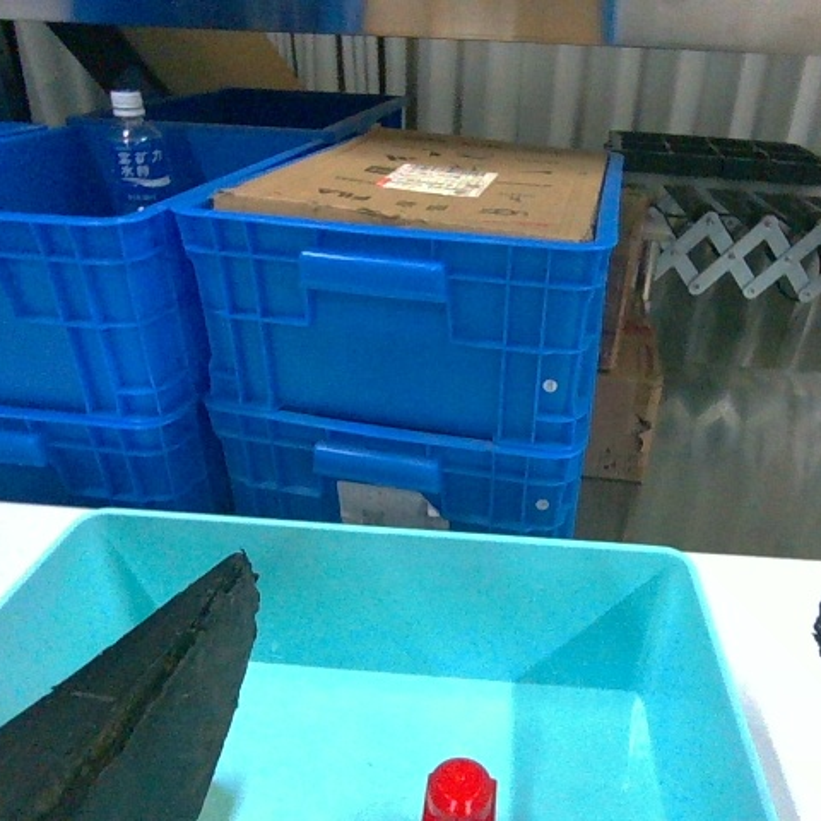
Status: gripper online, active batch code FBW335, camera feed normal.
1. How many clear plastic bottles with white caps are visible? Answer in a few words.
Just one.
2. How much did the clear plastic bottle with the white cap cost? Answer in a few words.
Can't tell from the photo.
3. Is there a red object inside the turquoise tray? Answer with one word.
Yes
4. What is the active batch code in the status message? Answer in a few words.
FBW335
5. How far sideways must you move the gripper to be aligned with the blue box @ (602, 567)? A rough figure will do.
5 centimeters right.
